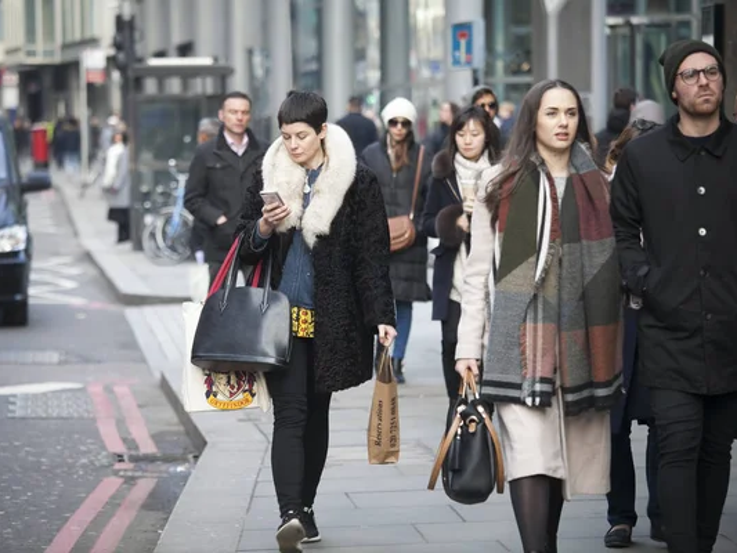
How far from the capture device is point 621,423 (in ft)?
20.2

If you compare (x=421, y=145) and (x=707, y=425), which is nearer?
(x=707, y=425)

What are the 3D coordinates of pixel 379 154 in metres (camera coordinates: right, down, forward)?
(0.07, -0.76, 10.66)

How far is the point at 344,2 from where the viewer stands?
2931 cm

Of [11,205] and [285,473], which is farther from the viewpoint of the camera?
[11,205]

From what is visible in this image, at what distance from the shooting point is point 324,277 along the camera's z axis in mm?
6155

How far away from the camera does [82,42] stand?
232ft

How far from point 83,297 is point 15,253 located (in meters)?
3.80

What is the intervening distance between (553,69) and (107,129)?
25.0m

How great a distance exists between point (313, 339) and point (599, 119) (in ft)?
42.5

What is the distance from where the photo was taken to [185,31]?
1722 inches

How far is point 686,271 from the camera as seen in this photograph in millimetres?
5178

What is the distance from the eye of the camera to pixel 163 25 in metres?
47.8

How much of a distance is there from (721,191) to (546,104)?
620mm

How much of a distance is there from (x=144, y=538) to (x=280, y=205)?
1900mm

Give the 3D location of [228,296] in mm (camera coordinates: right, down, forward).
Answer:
(-498, 71, 6145)

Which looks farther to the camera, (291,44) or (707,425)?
(291,44)

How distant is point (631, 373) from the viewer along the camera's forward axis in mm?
6132

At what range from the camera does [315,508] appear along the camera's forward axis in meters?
7.20

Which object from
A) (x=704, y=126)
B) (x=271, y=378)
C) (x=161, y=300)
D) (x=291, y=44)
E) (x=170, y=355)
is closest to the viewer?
(x=704, y=126)

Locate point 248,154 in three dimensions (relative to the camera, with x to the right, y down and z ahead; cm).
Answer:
(-73, -74, 1042)

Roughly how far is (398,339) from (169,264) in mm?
10715

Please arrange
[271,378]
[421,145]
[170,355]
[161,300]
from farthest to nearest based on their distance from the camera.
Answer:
[161,300] → [170,355] → [421,145] → [271,378]
